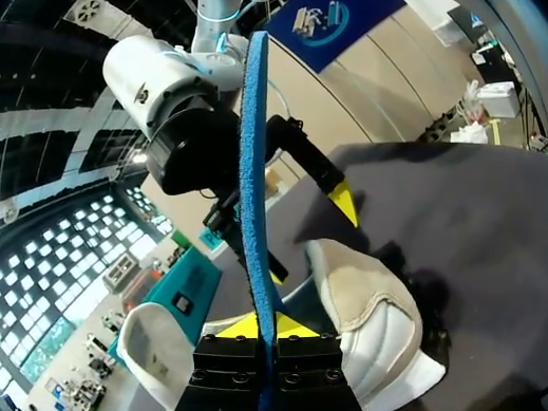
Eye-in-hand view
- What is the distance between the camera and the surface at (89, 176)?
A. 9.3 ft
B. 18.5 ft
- B
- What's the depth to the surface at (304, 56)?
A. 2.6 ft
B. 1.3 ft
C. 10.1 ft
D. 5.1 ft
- D
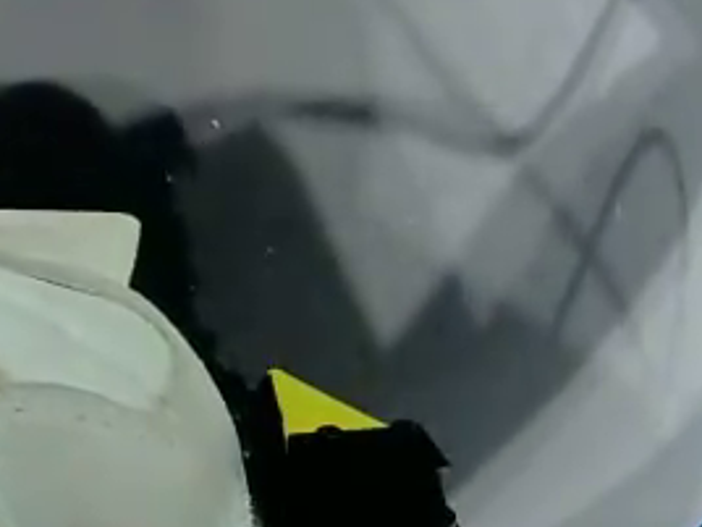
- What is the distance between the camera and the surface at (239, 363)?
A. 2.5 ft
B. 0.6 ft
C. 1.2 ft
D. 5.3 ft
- B
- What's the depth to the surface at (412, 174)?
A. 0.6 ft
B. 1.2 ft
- A
